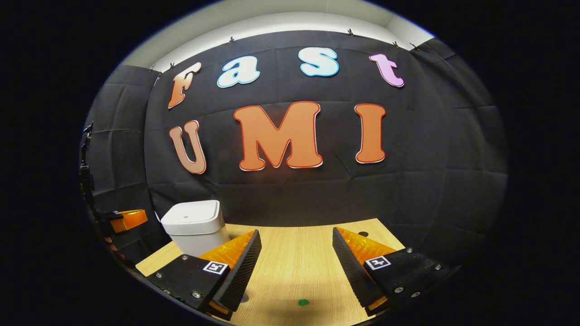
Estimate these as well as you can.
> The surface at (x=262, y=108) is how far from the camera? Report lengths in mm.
The depth of the surface at (x=262, y=108) is 597 mm.
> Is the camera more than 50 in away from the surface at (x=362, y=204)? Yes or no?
No.
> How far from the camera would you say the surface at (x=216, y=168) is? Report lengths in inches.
The surface at (x=216, y=168) appears at a camera distance of 26.2 in.
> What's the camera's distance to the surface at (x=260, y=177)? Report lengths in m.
The camera is separated from the surface at (x=260, y=177) by 0.670 m.
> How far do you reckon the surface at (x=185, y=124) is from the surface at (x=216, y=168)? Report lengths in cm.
In the real scene, the surface at (x=185, y=124) and the surface at (x=216, y=168) are separated by 32.3 cm, point to point.
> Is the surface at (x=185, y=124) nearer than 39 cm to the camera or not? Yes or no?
No.
